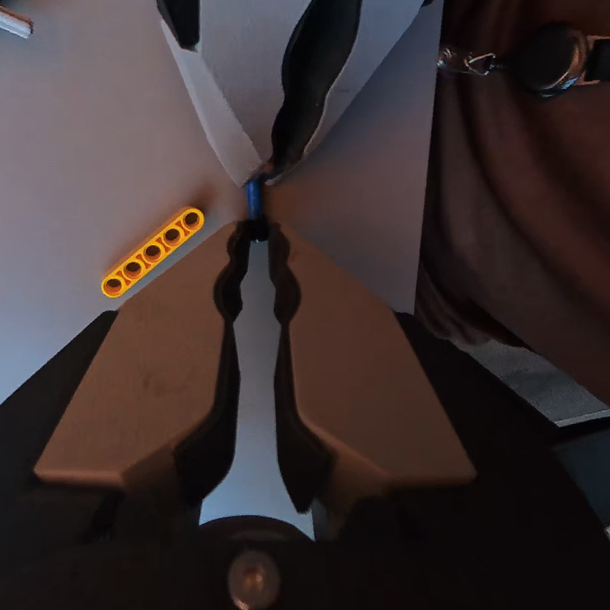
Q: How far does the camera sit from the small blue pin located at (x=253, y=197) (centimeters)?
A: Somewhere near 14.5 centimeters.
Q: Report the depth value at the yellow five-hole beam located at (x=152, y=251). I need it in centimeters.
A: 14.1 centimeters or so.
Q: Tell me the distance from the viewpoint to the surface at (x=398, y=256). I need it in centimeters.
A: About 18.0 centimeters.
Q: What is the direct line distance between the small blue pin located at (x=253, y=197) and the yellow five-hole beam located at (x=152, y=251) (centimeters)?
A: About 3.7 centimeters.
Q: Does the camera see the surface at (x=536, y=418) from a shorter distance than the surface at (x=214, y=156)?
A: No
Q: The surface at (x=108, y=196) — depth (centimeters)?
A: Somewhere near 13.2 centimeters.
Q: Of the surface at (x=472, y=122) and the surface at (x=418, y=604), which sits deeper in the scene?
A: I'd go with the surface at (x=472, y=122).
